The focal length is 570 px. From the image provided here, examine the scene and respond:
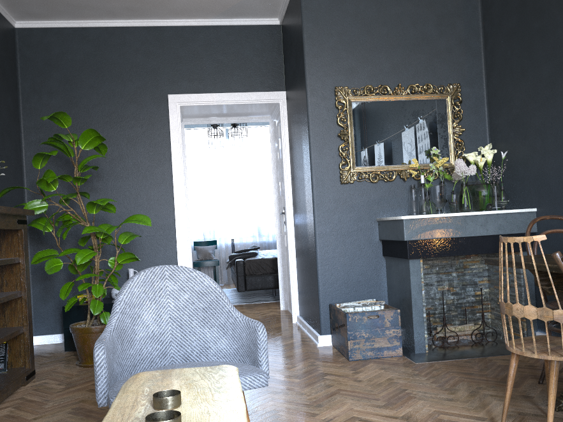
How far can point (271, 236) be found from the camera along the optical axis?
33.1ft

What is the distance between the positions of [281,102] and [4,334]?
3246mm

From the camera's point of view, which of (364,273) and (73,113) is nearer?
(364,273)

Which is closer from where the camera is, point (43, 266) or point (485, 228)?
point (485, 228)

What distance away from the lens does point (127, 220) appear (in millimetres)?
4109

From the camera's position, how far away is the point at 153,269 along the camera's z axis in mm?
2366

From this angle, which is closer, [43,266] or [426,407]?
[426,407]

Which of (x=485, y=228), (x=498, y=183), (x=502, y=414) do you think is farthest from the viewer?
(x=498, y=183)

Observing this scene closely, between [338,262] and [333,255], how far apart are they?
2.6 inches

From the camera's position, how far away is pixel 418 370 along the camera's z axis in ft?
11.5

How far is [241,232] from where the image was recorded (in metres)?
10.0

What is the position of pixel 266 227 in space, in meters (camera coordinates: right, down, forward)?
(-0.27, 0.29, 10.05)

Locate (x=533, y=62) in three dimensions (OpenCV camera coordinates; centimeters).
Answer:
(177, -104, 398)

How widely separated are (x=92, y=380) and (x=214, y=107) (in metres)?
3.12

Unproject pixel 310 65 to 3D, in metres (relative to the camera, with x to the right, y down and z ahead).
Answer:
(0.23, -1.14, 4.48)

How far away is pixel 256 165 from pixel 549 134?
671 centimetres

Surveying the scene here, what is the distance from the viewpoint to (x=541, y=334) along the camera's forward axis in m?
3.99

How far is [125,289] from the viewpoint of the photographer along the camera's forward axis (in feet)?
7.36

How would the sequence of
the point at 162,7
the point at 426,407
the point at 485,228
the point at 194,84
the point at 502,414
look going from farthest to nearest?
1. the point at 194,84
2. the point at 162,7
3. the point at 485,228
4. the point at 426,407
5. the point at 502,414

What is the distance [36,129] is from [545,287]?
179 inches

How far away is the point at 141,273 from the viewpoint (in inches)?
91.5

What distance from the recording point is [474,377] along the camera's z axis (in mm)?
3267

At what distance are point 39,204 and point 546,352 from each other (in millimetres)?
3553
